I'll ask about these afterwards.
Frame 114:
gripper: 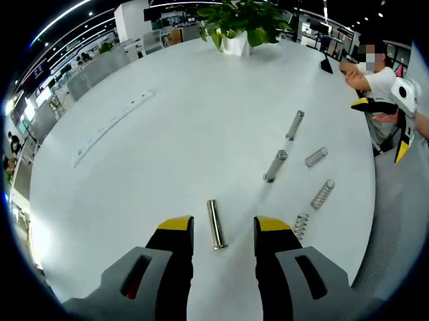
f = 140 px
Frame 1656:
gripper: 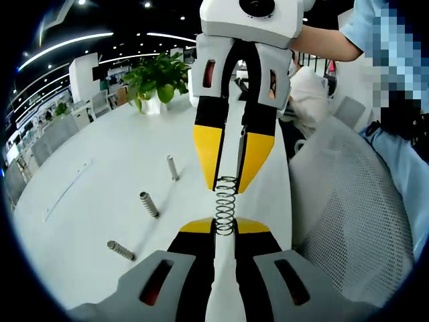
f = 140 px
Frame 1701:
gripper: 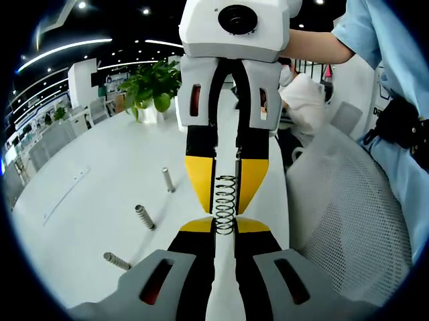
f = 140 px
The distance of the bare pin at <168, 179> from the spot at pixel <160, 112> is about 16.5 inches.
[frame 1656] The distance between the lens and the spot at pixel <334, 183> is 7.0 inches.
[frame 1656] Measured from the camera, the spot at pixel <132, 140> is 17.1 inches away.
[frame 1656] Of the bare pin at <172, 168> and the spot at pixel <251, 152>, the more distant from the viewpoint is the bare pin at <172, 168>.
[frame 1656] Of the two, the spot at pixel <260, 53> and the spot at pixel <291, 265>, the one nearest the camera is the spot at pixel <291, 265>.
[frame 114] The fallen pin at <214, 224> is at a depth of 6.0 inches.
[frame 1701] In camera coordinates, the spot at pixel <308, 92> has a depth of 25.6 inches.
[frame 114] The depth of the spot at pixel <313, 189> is 6.9 inches.
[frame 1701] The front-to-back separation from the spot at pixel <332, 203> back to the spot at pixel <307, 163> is 3.6 inches.
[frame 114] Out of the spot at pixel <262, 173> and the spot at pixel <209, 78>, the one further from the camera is the spot at pixel <209, 78>.
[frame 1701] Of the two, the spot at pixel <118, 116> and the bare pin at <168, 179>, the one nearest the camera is the bare pin at <168, 179>.
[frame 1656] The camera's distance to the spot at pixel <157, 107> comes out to 24.1 inches.
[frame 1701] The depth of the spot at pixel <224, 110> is 30.4 inches.
